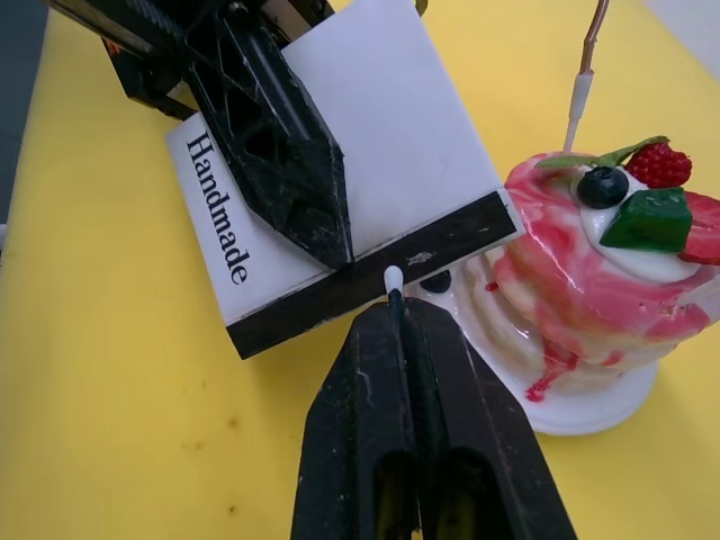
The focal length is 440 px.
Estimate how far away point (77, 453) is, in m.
0.140
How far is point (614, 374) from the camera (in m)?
0.165
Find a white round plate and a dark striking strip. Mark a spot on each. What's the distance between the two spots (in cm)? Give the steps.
White round plate: pixel (596, 411), depth ≈ 17.6 cm
Dark striking strip: pixel (480, 224), depth ≈ 10.6 cm
Offset in the image plane ≈ 9.5 cm
Depth offset = 17.6 − 10.6 = 7.0 cm
Distance = √(offset in the image plane² + depth offset²) = √(9.5² + 7.0²) = 11.8 cm
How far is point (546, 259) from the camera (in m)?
0.144
